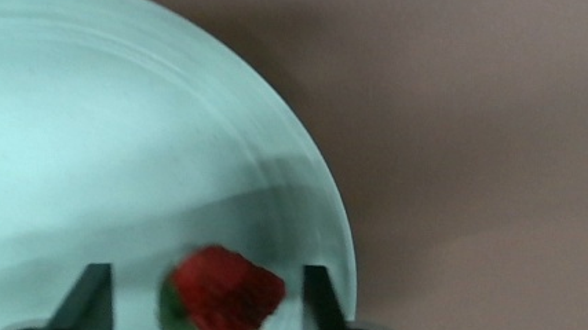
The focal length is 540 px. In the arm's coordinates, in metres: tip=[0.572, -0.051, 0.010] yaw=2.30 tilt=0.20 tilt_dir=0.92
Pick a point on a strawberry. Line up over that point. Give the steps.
Strawberry: at (219, 303)
Going straight down, the gripper lands at: (206, 291)
Offset right in the image ≈ 0.004 m
Offset up in the image ≈ 0.003 m
Image right, in the arm's axes = (cos(yaw), sin(yaw)) = (cos(2.30), sin(2.30)) = (-0.666, 0.746)
Image up, in the arm's axes = (-sin(yaw), cos(yaw)) = (-0.746, -0.666)
Move = offset right × image right + offset up × image up = 0.004 × (-0.666, 0.746) + 0.003 × (-0.746, -0.666) = (-0.005, 0.001) m
Target = tip + move = (0.572, -0.051) + (-0.005, 0.001) = (0.567, -0.050) m
Length of the move = √((-0.005)² + 0.001²) = 0.005 m
Lined up before moving (within 0.02 m)? 0.005 < 0.02, so yes
